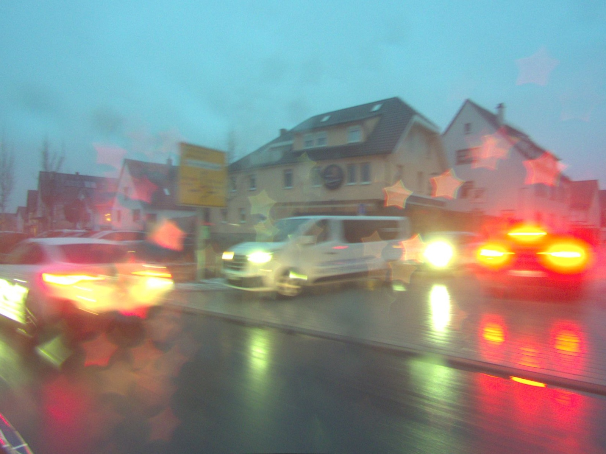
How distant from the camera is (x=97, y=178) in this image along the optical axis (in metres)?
76.9

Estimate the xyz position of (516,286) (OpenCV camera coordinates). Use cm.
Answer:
(454, 122, 823)

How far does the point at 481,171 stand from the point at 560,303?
29.2 m

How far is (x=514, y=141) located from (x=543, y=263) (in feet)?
93.7

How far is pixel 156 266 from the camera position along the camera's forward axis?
17.0 feet

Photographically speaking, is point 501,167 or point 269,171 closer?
point 269,171

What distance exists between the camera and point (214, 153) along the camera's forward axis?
455 inches

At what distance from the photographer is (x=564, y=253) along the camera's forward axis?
782 centimetres

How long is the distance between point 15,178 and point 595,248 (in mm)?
26251

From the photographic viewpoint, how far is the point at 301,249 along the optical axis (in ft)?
28.7

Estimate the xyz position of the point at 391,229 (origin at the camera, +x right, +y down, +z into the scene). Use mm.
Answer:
(2437, 78, 10605)

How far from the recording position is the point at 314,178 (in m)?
27.5

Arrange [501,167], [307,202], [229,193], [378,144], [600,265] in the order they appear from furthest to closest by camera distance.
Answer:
1. [501,167]
2. [307,202]
3. [378,144]
4. [229,193]
5. [600,265]

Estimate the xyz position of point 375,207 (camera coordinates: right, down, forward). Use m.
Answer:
(4.14, -1.11, 21.67)

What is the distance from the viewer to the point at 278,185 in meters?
28.6

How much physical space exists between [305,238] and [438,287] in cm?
381

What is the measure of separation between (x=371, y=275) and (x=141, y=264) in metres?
6.62

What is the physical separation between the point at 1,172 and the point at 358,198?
66.5 ft

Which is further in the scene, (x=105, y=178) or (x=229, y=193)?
(x=105, y=178)

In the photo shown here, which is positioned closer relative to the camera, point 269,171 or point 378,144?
point 378,144

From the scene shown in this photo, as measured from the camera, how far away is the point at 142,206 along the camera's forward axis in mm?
37245

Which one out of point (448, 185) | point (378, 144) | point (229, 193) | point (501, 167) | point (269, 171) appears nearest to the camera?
point (229, 193)

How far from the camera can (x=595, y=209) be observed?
2733 inches
